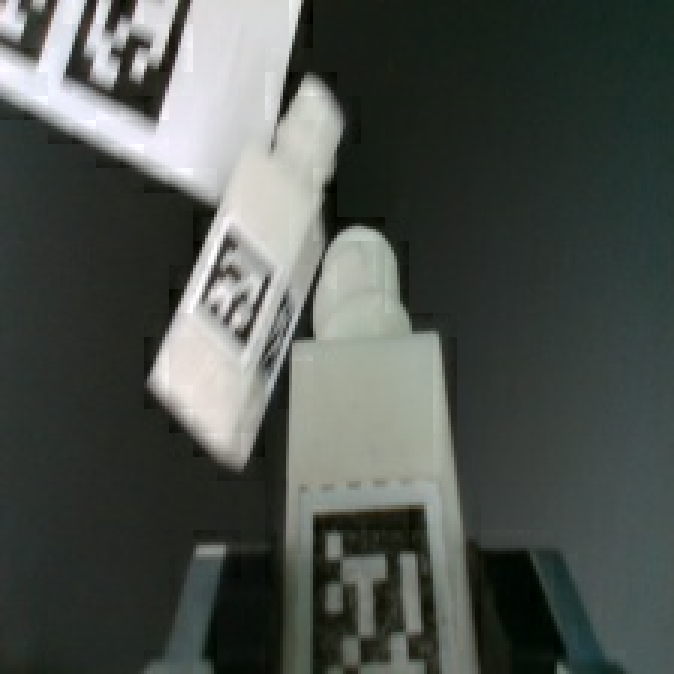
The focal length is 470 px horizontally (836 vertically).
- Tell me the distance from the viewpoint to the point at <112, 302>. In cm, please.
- 19.8 cm or so.
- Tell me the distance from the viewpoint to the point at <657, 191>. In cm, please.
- 19.6 cm or so.
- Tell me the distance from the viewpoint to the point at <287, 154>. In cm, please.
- 17.3 cm or so.
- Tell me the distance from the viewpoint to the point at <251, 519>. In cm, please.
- 18.6 cm or so.
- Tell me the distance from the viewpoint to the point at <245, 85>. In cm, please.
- 20.6 cm or so.
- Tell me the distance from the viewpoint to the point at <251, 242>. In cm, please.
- 16.8 cm or so.
